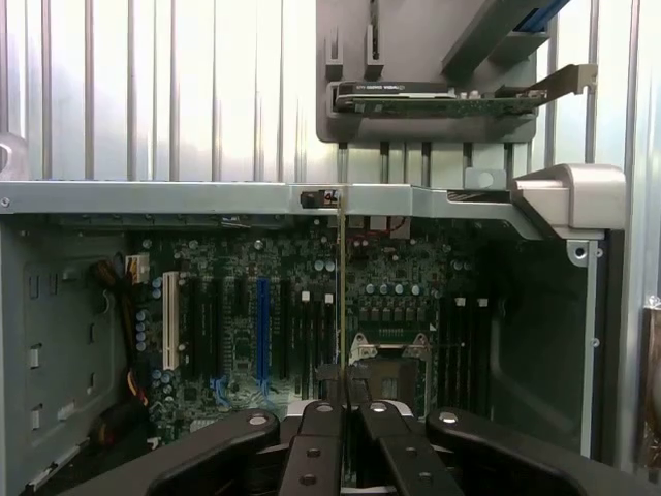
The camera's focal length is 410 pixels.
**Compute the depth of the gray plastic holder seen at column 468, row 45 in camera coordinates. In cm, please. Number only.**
32.5

